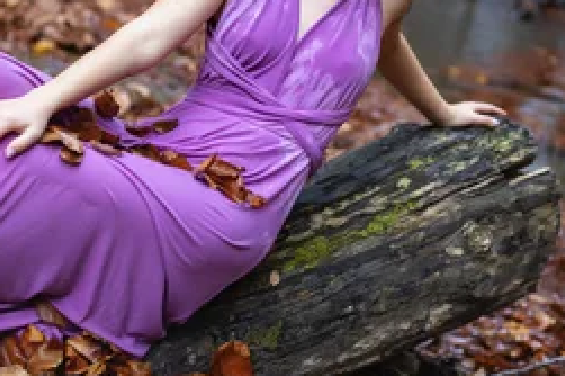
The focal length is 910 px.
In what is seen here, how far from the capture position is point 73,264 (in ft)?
8.58

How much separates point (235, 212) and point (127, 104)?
2.52 m

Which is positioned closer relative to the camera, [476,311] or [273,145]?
[273,145]

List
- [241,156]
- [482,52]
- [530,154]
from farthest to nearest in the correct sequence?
[482,52]
[530,154]
[241,156]

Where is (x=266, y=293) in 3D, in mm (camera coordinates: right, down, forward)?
(-57, 355, 3125)

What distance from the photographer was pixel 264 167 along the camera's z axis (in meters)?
2.93

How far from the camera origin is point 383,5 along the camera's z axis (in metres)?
3.15

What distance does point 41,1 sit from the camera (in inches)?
265

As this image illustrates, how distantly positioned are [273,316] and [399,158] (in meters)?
0.78

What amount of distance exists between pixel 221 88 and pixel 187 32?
248 mm

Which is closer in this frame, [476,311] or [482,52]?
[476,311]

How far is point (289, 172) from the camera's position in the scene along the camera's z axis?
117 inches

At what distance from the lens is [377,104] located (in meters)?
7.20

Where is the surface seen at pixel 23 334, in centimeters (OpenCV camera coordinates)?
(-75, 42, 263)

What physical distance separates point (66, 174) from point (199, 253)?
1.57ft

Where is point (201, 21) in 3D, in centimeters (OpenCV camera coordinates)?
(-26, -53, 288)

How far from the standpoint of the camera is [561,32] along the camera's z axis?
445 inches

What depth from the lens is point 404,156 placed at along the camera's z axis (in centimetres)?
345

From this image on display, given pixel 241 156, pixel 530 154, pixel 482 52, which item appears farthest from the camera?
pixel 482 52

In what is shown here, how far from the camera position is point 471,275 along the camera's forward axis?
3379 millimetres

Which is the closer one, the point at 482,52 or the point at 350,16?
the point at 350,16

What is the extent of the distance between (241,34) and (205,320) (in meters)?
0.95

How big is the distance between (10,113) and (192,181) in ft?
1.93
